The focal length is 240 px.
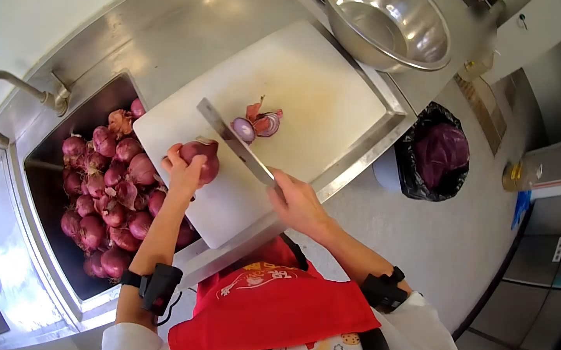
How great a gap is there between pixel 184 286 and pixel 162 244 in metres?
0.241

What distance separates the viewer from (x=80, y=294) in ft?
1.535

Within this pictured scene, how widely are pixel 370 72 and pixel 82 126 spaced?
0.933 metres

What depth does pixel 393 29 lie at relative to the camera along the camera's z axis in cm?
63.2

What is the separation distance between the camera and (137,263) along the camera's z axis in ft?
0.961

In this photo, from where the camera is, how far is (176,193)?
14.22 inches

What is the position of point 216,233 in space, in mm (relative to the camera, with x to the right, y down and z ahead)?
(-136, 129, 500)

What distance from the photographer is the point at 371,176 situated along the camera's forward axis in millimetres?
1490

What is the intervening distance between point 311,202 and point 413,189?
846mm

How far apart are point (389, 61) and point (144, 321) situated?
699 millimetres

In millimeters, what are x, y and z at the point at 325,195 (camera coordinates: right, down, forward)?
(105, 48, 552)

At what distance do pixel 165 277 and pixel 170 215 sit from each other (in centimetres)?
10.2

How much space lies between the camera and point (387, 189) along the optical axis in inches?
58.15

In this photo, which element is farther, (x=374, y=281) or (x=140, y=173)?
(x=140, y=173)

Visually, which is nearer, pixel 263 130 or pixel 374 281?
pixel 374 281

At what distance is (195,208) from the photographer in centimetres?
49.9

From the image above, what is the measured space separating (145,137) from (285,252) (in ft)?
1.500

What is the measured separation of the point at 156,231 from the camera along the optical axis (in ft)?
1.062

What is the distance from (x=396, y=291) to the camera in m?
0.311

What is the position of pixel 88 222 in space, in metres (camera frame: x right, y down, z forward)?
(-0.538, 0.159, 0.516)
